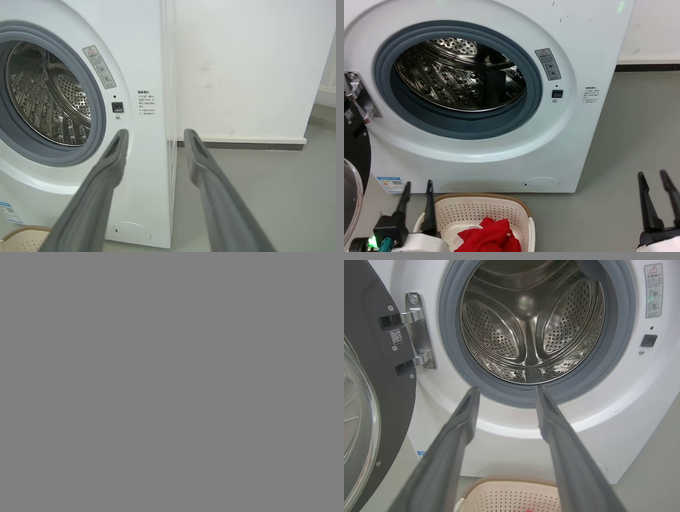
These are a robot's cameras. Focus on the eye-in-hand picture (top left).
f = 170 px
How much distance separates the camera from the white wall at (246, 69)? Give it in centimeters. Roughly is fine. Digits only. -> 85
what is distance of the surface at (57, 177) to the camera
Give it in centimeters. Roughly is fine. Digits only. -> 47
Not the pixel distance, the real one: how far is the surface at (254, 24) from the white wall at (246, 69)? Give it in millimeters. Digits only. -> 190
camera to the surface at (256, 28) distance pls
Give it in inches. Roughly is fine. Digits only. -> 30
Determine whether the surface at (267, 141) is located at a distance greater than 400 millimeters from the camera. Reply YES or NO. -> YES
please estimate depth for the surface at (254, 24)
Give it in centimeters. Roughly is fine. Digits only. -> 76
